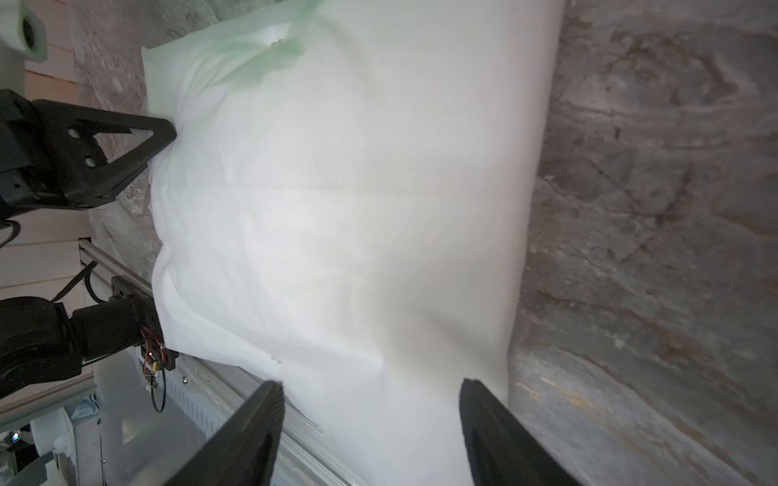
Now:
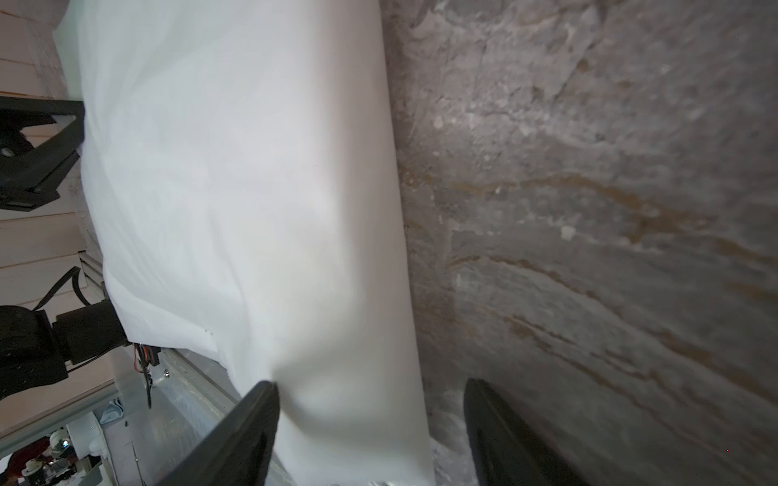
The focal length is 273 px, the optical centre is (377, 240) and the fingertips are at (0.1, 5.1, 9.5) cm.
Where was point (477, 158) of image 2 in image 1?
[560, 280]
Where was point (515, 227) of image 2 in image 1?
[581, 331]
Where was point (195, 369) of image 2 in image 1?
[221, 378]
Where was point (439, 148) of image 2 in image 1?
[530, 265]
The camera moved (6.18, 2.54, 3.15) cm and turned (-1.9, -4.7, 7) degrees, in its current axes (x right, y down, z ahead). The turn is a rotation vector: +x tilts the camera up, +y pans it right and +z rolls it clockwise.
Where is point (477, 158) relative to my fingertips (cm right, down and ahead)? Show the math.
Same point in image 1: (560, 280)
Lens distortion: small
Without the rotation = (560, 280) rotated by (1.9, 4.7, -7) degrees = (597, 248)
Disparity in x = 597 - 477 = 120 px
Pixels from centre = 597 - 377 = 220 px
Depth = (focal length * move right - pixels from centre * move ahead) / disparity = (273 * 6.18 - 220 * 3.15) / 120 = (1687.14 - 693) / 120 = 994.14 / 120 = 8.3 cm
Right of the camera ≈ 3.0 cm
Down from the camera ≈ -2.3 cm
Offset = (right, down, depth) - fingertips = (3.0, -2.3, 8.3) - (0.1, 5.1, 9.5) = (2.9, -7.4, -1.2) cm
Between the fingers? no
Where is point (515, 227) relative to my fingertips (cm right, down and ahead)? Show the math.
Same point in image 1: (581, 331)
Lens distortion: small
Without the rotation = (581, 331) rotated by (1.9, 4.7, -7) degrees = (626, 299)
Disparity in x = 626 - 515 = 111 px
Pixels from centre = 626 - 377 = 249 px
Depth = (focal length * move right - pixels from centre * move ahead) / disparity = (273 * 6.18 - 249 * 3.15) / 111 = (1687.14 - 784.35) / 111 = 902.79 / 111 = 8.1 cm
Right of the camera = (x - centre x) * depth / focal length = (515 - 377) * 8.1 / 273 = 4.1 cm
Down from the camera = (y - centre y) * depth / focal length = (227 - 240) * 8.1 / 273 = -0.4 cm
Offset = (right, down, depth) - fingertips = (4.1, -0.4, 8.1) - (0.1, 5.1, 9.5) = (4.0, -5.5, -1.4) cm
Between the fingers? no
